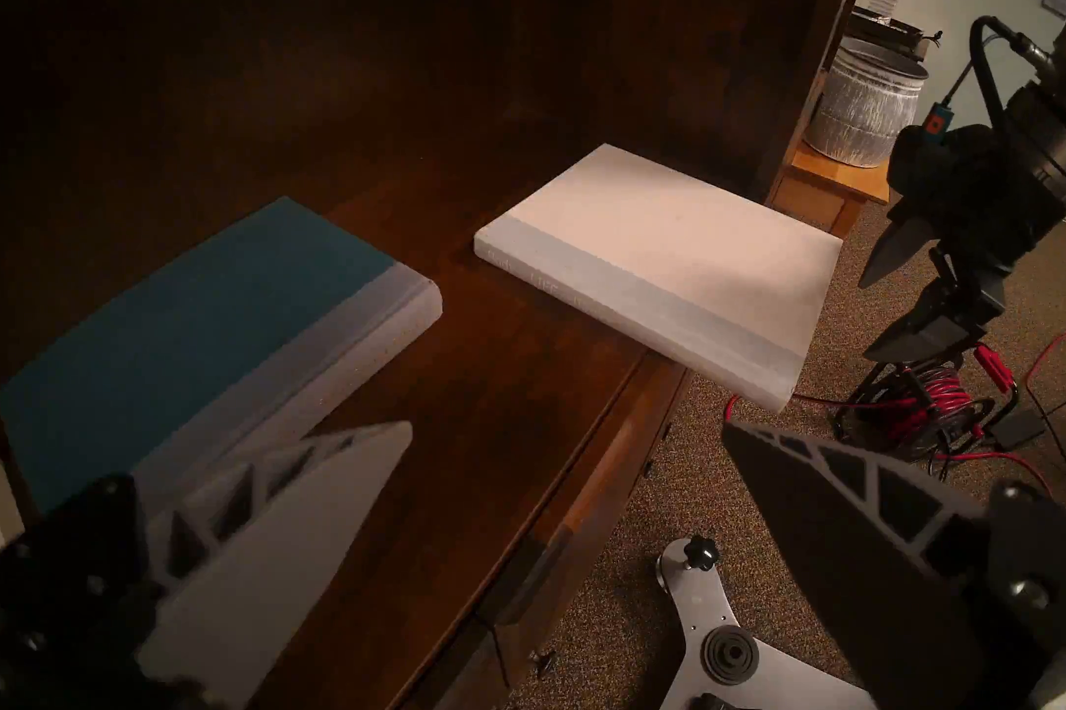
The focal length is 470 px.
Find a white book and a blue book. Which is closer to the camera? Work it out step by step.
White book: pixel (685, 265), depth ≈ 34.6 cm
Blue book: pixel (227, 353), depth ≈ 24.2 cm
Compare the depths: 24.2 < 34.6
Answer: blue book
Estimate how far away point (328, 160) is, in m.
0.36
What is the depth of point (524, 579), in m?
0.22
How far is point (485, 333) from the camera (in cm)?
31.0
